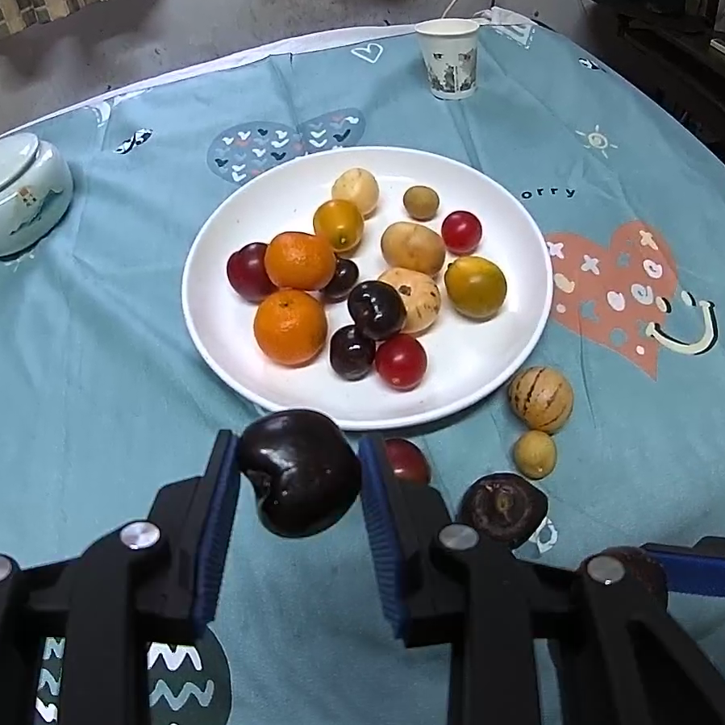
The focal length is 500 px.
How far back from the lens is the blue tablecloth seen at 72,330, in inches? Approximately 14 in.
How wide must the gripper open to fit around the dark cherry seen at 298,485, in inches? My estimate is 1 in.
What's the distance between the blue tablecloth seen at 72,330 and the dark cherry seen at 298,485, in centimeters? About 32 cm apart.
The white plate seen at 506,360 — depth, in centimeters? Roughly 28 cm.
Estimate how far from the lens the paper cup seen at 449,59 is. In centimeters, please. I'd estimate 46 cm.
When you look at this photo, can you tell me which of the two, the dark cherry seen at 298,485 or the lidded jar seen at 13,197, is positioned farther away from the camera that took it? I think the lidded jar.
